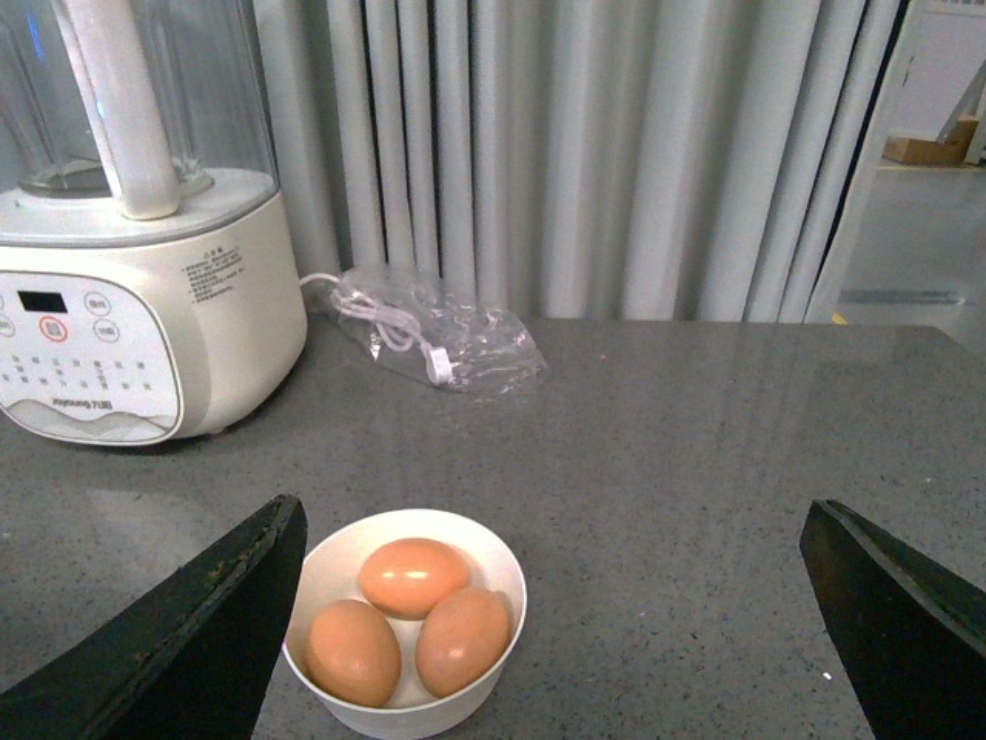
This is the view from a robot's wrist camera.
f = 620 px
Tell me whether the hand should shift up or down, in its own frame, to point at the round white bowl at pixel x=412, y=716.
Down.

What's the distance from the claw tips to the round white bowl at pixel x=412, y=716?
Approximately 20.1 centimetres.

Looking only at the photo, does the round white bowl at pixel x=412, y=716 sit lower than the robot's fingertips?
Yes.

